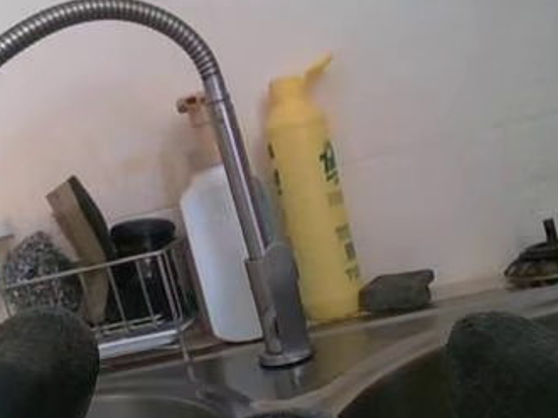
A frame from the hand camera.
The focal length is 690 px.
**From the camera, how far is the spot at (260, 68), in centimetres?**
Approximately 56.1 centimetres.

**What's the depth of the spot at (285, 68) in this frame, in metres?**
About 0.559 metres.

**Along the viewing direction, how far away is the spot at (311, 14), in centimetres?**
55.5 centimetres, roughly.

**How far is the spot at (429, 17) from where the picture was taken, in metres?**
It's about 0.549 metres away.

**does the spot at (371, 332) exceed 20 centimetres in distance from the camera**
yep

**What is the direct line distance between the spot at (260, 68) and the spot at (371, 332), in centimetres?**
They're about 22.9 centimetres apart.

